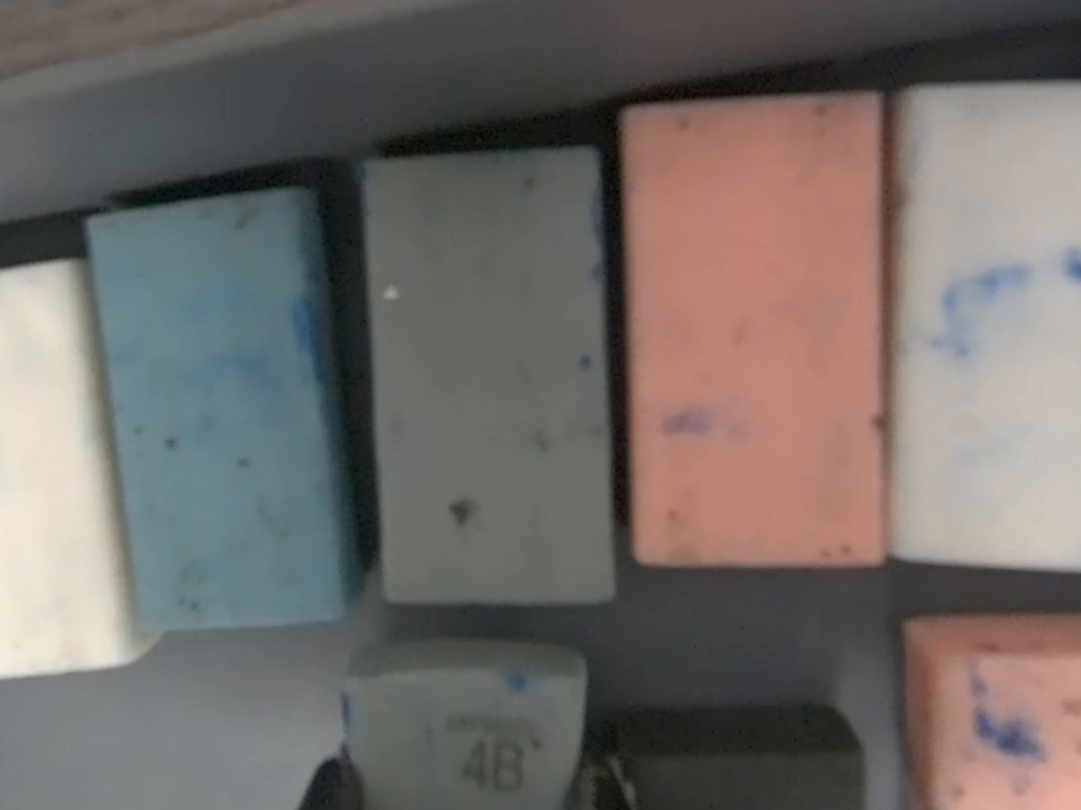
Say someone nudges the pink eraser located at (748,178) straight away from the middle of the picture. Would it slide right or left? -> right
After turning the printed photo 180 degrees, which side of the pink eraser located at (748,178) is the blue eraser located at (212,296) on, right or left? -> right
